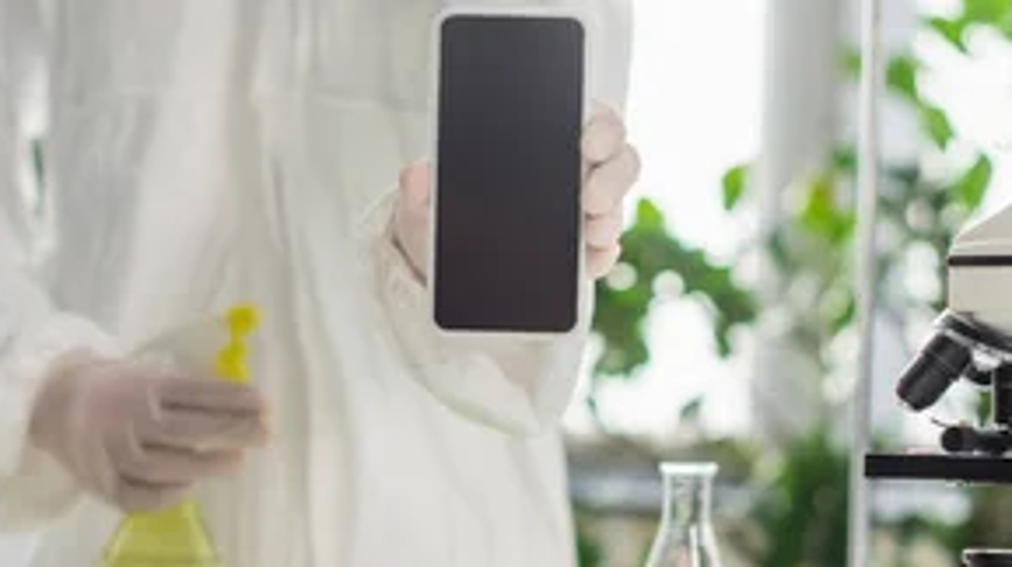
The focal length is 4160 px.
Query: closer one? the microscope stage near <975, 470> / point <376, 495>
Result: The microscope stage near <975, 470>.
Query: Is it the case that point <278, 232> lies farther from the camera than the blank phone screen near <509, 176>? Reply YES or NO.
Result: YES.
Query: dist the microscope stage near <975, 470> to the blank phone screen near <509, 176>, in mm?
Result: Approximately 368 mm.
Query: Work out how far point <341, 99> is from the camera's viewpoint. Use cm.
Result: Approximately 286.4 cm.
